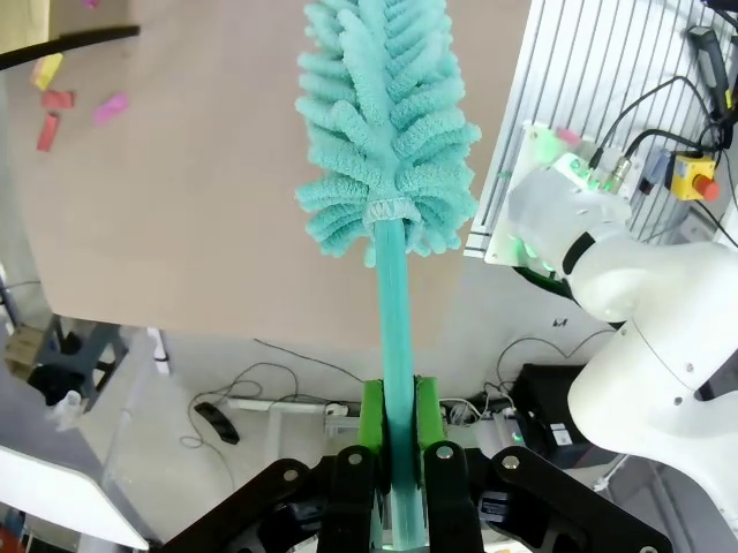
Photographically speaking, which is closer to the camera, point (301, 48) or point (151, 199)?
point (301, 48)

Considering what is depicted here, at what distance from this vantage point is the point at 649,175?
58.3 centimetres

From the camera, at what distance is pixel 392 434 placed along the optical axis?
123 mm

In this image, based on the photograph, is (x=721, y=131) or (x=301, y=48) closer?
(x=301, y=48)

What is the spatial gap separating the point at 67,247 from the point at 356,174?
20.71 inches

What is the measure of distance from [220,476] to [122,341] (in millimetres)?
1241

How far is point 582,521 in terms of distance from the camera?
0.235 ft

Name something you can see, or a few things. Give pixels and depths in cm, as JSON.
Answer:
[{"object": "duster handle", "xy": [392, 312], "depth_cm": 12.8}]

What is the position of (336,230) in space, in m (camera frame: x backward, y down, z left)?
(-0.144, -0.018, 0.013)

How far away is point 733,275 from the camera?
0.874 ft

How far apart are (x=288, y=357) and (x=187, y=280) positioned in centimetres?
134.3

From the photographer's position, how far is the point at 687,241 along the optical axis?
2.218ft

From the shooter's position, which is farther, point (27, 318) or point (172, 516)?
point (172, 516)

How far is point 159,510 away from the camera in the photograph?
9.335 ft

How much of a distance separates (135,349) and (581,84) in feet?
6.401

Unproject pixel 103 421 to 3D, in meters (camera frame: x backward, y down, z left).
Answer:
(-2.063, 0.827, 1.633)

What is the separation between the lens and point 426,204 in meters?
0.136

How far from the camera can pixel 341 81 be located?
0.431ft
